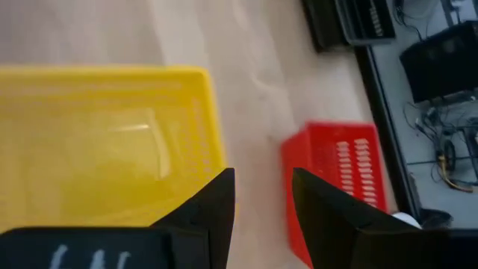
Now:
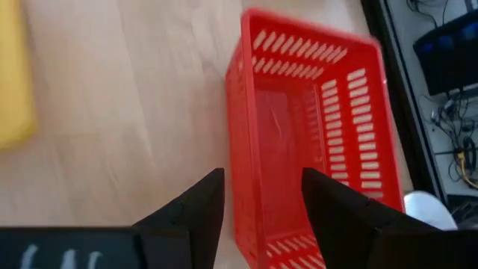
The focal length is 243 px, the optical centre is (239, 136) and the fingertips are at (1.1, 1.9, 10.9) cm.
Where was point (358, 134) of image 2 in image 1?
[361, 177]
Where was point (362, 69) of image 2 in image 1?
[364, 138]
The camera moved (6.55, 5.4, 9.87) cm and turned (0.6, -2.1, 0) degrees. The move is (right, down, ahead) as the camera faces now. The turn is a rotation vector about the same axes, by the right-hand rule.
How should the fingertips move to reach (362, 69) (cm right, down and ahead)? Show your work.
Match in image 1: (364, 138)
Lens distortion: small
Without the rotation = (364, 138) rotated by (-0.6, 2.1, 0) degrees = (376, 141)
Disparity in y = 141 − 69 = 72 px
Pixels from centre = 141 − 136 = 5 px
Depth = (focal length × move down − pixels from centre × move ahead) / disparity = (243 × 5.4 − 5 × 9.87) / 72 = (1312.2 − 49.35) / 72 = 1262.85 / 72 = 17.5 cm
Right of the camera = (x − centre x) × depth / focal length = (362 − 239) × 17.5 / 243 = 8.9 cm
Down from the camera = (y − centre y) × depth / focal length = (69 − 136) × 17.5 / 243 = -4.8 cm
Offset = (right, down, depth) − fingertips = (8.9, -4.8, 17.5) − (1.1, 1.9, 10.9) = (7.8, -6.7, 6.6) cm
Is that point where the fingertips would close? no
